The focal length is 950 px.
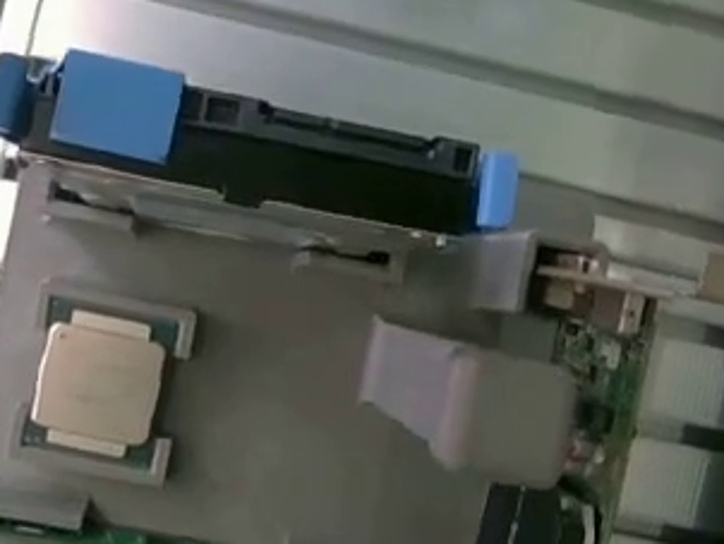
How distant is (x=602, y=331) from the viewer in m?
0.319

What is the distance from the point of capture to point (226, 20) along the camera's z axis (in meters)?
0.359

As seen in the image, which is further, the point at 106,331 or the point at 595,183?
the point at 595,183

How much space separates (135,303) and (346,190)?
0.150 metres

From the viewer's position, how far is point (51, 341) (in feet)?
1.077

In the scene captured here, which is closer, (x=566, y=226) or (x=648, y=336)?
(x=648, y=336)

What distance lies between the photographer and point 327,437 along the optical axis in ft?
1.182

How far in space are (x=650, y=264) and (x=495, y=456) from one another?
0.611 ft

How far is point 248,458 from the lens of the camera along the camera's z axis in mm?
354

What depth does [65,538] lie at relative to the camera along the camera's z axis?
320mm

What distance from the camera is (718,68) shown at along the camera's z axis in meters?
0.393

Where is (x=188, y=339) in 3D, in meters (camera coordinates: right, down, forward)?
(-0.063, 0.024, 0.339)

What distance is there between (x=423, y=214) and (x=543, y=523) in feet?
0.449

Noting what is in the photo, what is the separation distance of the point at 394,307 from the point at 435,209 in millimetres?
154

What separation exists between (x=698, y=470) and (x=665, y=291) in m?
0.150

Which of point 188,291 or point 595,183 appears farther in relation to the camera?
point 595,183

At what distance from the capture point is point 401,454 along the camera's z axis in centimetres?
36.6

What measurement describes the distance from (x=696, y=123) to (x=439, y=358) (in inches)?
7.81

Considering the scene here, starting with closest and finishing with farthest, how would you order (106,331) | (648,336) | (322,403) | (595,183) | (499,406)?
(499,406), (648,336), (106,331), (322,403), (595,183)

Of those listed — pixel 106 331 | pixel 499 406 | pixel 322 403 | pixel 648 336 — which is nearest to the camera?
pixel 499 406

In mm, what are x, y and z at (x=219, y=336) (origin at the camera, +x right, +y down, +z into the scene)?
(-54, 24, 353)

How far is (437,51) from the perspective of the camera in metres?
0.374

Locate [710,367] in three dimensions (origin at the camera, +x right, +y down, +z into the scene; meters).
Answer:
(0.134, 0.037, 0.394)
